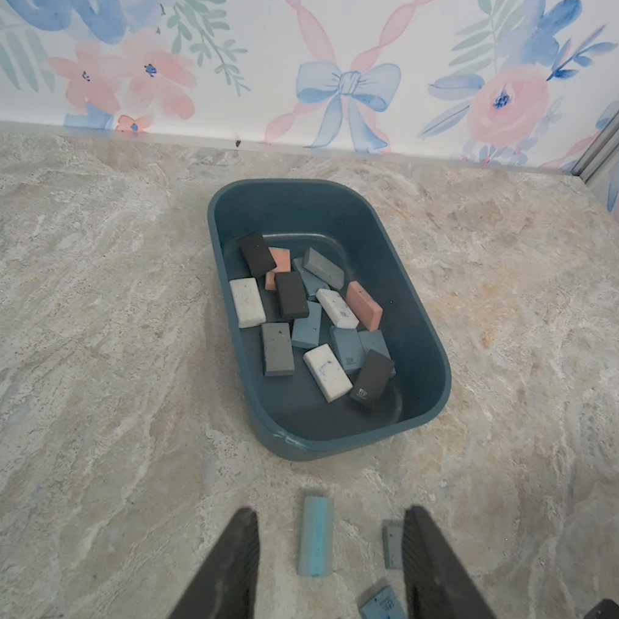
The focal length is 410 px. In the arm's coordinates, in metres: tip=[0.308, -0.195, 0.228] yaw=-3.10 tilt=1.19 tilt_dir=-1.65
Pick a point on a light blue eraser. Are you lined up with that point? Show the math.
Light blue eraser: at (314, 559)
Spot straight below the gripper: (237, 611)
Gap right in the picture ≈ 0.045 m
Gap up in the picture ≈ 0.026 m
Picture right, in the arm's axes = (cos(yaw), sin(yaw)) = (cos(-3.10), sin(-3.10)) = (-0.999, -0.042)
Picture up, in the arm's axes = (-sin(yaw), cos(yaw)) = (0.042, -0.999)
Move = gap right * picture right + gap up * picture up = 0.045 * (-0.999, -0.042) + 0.026 * (0.042, -0.999) = (-0.044, -0.028) m
New position = tip + move = (0.308, -0.195) + (-0.044, -0.028) = (0.264, -0.223) m
Distance to move = sqrt((-0.044)^2 + (-0.028)^2) = 0.052 m
Lined up (within 0.02 m)? 0.052 >= 0.02, so no
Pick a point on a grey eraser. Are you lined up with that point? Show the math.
Grey eraser: at (274, 330)
Spot straight below the gripper: (237, 611)
Gap right in the picture ≈ 0.003 m
Gap up in the picture ≈ 0.185 m
Picture right, in the arm's axes = (cos(yaw), sin(yaw)) = (cos(-3.10), sin(-3.10)) = (-0.999, -0.042)
Picture up, in the arm's axes = (-sin(yaw), cos(yaw)) = (0.042, -0.999)
Move = gap right * picture right + gap up * picture up = 0.003 * (-0.999, -0.042) + 0.185 * (0.042, -0.999) = (0.005, -0.185) m
New position = tip + move = (0.308, -0.195) + (0.005, -0.185) = (0.313, -0.380) m
Distance to move = sqrt(0.005^2 + (-0.185)^2) = 0.185 m
Lined up (within 0.02 m)? 0.185 >= 0.02, so no
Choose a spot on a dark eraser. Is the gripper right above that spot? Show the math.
Dark eraser: at (375, 368)
Spot straight below the gripper: (237, 611)
Gap right in the picture ≈ 0.093 m
Gap up in the picture ≈ 0.160 m
Picture right, in the arm's axes = (cos(yaw), sin(yaw)) = (cos(-3.10), sin(-3.10)) = (-0.999, -0.042)
Picture up, in the arm's axes = (-sin(yaw), cos(yaw)) = (0.042, -0.999)
Move = gap right * picture right + gap up * picture up = 0.093 * (-0.999, -0.042) + 0.160 * (0.042, -0.999) = (-0.086, -0.164) m
New position = tip + move = (0.308, -0.195) + (-0.086, -0.164) = (0.222, -0.359) m
Distance to move = sqrt((-0.086)^2 + (-0.164)^2) = 0.185 m
Lined up (within 0.02 m)? 0.185 >= 0.02, so no
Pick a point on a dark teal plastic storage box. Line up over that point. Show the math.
Dark teal plastic storage box: at (302, 213)
Spot straight below the gripper: (237, 611)
Gap right in the picture ≈ 0.018 m
Gap up in the picture ≈ 0.314 m
Picture right, in the arm's axes = (cos(yaw), sin(yaw)) = (cos(-3.10), sin(-3.10)) = (-0.999, -0.042)
Picture up, in the arm's axes = (-sin(yaw), cos(yaw)) = (0.042, -0.999)
Move = gap right * picture right + gap up * picture up = 0.018 * (-0.999, -0.042) + 0.314 * (0.042, -0.999) = (-0.005, -0.314) m
New position = tip + move = (0.308, -0.195) + (-0.005, -0.314) = (0.303, -0.509) m
Distance to move = sqrt((-0.005)^2 + (-0.314)^2) = 0.314 m
Lined up before the move (within 0.02 m)? 0.314 >= 0.02, so no
